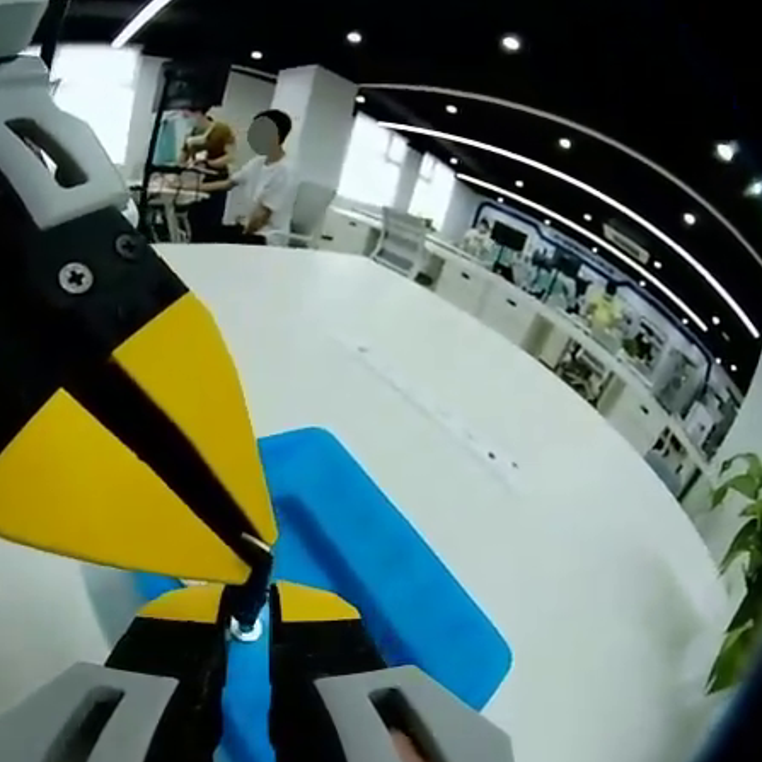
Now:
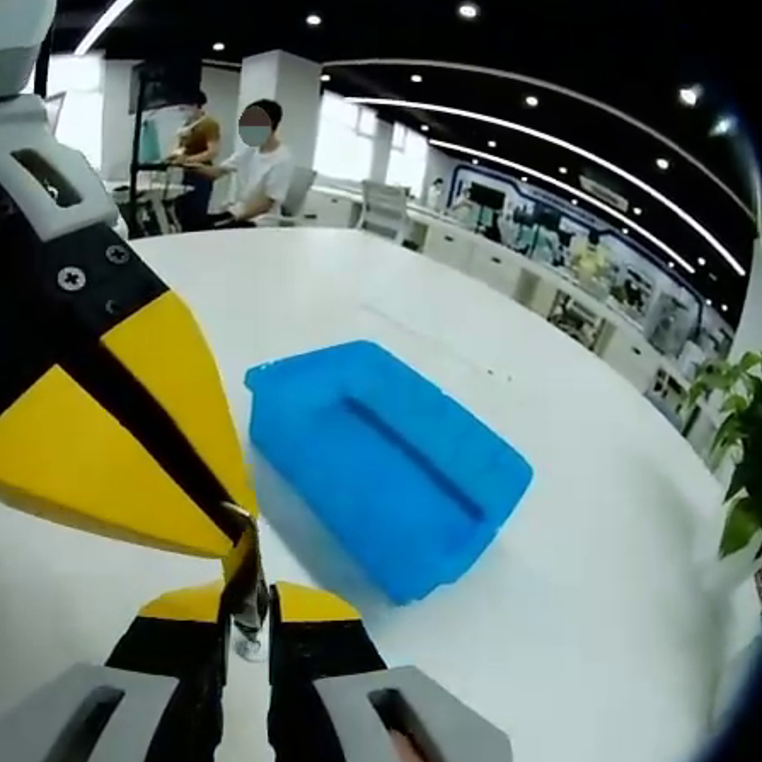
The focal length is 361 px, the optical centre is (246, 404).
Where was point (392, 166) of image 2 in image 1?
[417, 196]
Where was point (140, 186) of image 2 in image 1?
[153, 188]
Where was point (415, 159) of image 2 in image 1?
[440, 191]
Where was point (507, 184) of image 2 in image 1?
[529, 226]
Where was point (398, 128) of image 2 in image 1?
[427, 159]
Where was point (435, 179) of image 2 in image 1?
[458, 214]
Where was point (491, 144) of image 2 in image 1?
[519, 183]
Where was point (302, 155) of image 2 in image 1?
[326, 175]
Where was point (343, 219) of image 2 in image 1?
[359, 244]
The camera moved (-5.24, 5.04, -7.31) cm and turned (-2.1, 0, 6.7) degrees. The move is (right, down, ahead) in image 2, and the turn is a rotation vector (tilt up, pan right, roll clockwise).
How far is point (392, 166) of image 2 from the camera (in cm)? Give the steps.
Match in image 1: (417, 196)
Lens distortion: too large to triangulate
Estimated depth ≈ 423.2 cm
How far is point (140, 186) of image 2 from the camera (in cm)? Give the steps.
Match in image 1: (153, 188)
Lens distortion: too large to triangulate
Estimated depth ≈ 174.5 cm
